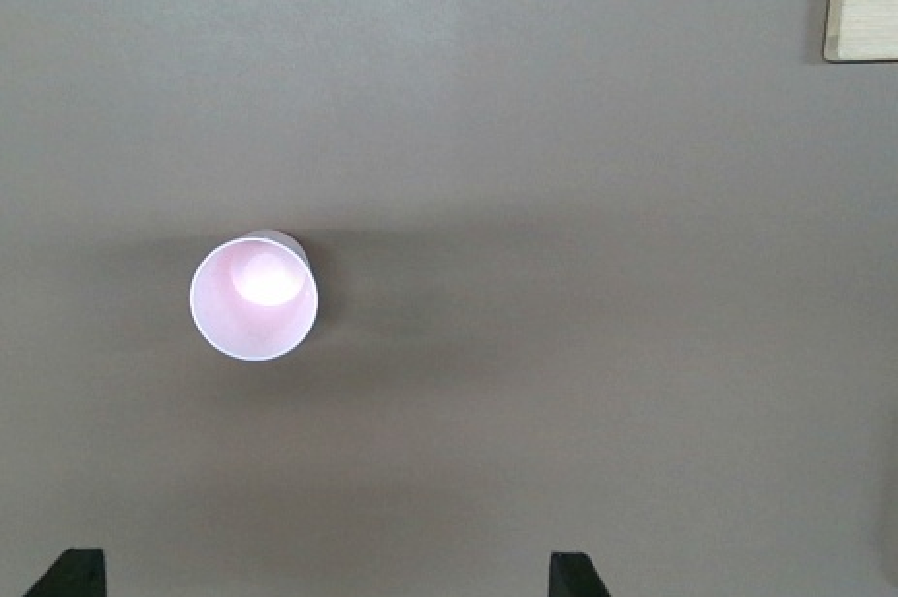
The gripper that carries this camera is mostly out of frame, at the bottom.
Please report the left/right offset of the cup @ column 256, row 295 from the gripper.
(a) right: 0.075 meters (b) left: 0.075 meters
Answer:
b
What distance along the pointing axis separates the jaws from the cup @ column 256, row 295?
(a) 0.598 meters (b) 0.363 meters
Answer:
b
Find how much the cup @ column 256, row 295 is above or below the end effector axis, per the wrist camera.
(a) up: 0.024 meters (b) down: 0.024 meters
Answer:
a
